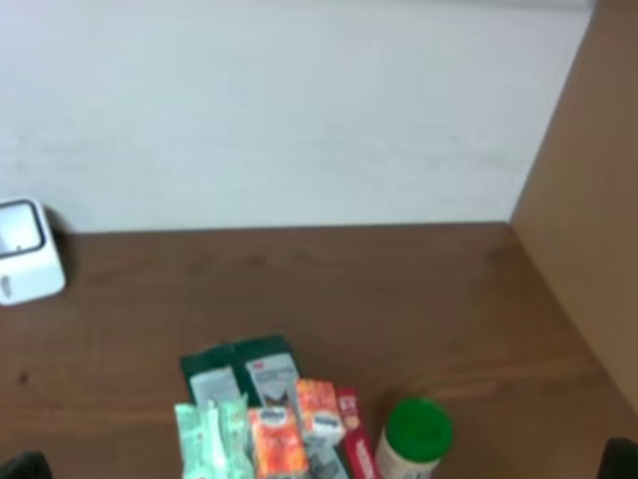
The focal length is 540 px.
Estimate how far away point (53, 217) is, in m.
0.80
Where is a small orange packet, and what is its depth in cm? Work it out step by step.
Location: (280, 461)
Edges: (273, 408), (283, 475)
Size in pixels = √((283 − 273)² + (475 − 408)²) = 68 px
Real size ≈ 7.2 cm
Depth = focal length × real size ÷ size in pixels = 540 × 7.2 ÷ 68 = 57.2 cm
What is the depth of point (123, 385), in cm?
64.4
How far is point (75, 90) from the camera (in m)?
0.67
